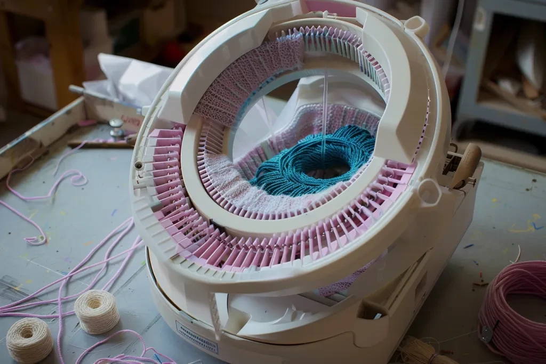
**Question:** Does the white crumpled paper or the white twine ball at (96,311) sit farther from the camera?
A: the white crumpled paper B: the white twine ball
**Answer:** A

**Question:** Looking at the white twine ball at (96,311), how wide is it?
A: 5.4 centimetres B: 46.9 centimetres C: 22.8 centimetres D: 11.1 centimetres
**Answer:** A

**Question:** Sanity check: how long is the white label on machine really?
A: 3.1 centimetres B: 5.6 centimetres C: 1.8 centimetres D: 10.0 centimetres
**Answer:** B

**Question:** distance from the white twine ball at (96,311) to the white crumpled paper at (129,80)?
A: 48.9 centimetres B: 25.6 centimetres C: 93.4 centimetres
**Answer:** A

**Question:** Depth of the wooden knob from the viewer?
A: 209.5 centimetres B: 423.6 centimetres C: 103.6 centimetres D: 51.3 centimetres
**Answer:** C

